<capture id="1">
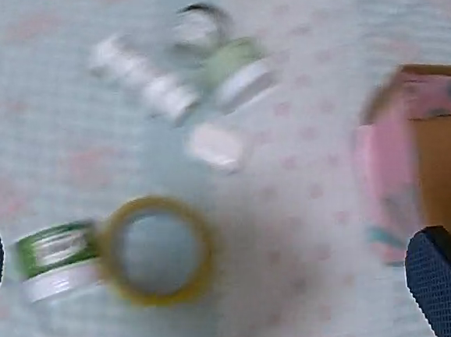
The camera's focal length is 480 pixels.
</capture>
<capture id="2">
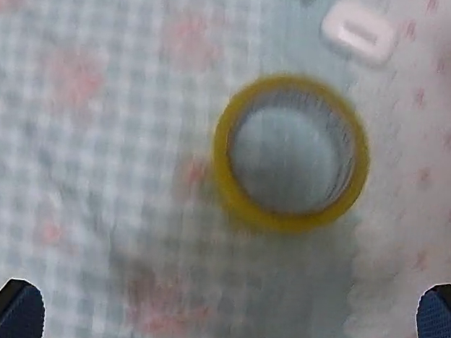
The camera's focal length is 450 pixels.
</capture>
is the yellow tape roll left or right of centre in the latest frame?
right
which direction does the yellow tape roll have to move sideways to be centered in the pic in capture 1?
right
